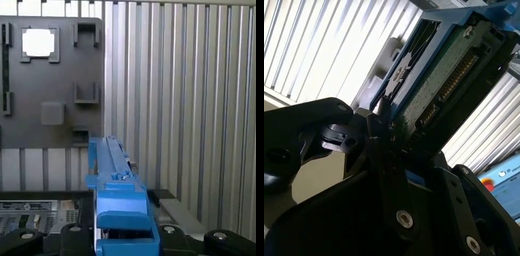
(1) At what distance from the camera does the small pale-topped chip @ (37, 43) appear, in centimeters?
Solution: 44.3 cm
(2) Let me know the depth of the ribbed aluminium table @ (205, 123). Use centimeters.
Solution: 54.1 cm
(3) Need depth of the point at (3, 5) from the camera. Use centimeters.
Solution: 44.6 cm
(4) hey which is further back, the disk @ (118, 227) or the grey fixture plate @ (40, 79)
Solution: the grey fixture plate
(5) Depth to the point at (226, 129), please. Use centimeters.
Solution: 55.0 cm
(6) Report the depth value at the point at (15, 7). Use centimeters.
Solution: 45.1 cm
